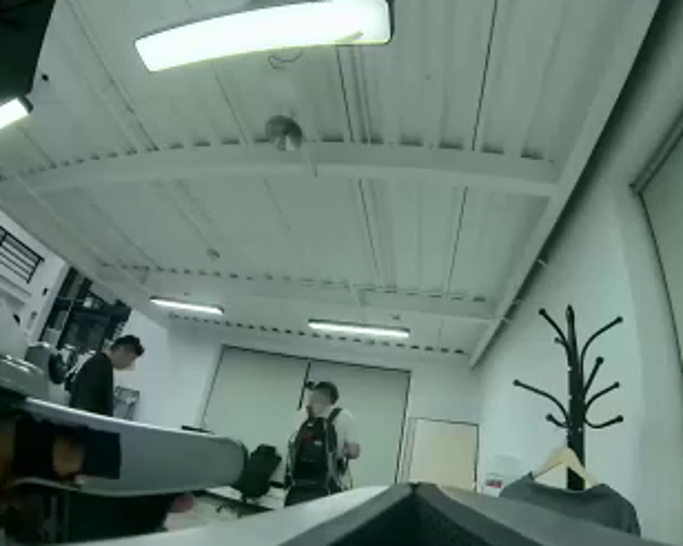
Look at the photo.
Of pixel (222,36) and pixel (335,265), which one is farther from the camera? Pixel (335,265).
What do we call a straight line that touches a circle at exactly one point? It is called a tangent.
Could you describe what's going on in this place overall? This is a bright indoor space with white walls and a ribbed white ceiling, seen from a low, tilted angle. Two people are standing in the background, one of them wearing a backpack, while a black coat stand with a dark top on a hanger is on the right. A pale, rounded piece of equipment fills part of the lower left.
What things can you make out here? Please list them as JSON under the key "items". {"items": ["ceiling lights", "people", "backpack", "coat stand", "clothes hanger", "dark top", "black office chair", "pale rounded equipment"]}
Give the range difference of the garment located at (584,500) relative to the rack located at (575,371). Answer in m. -0.3m.
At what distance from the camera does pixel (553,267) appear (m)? 2.1m.
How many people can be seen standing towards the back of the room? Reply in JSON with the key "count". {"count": 2}
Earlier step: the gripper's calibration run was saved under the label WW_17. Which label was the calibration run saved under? WW_17
